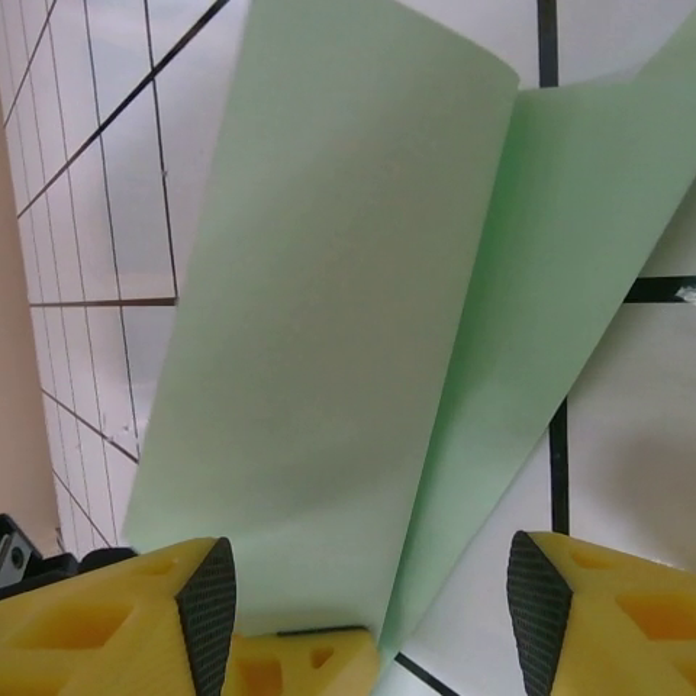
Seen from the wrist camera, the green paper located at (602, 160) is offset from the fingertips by 38mm to the right.
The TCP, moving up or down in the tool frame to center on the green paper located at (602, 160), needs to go 59mm up.
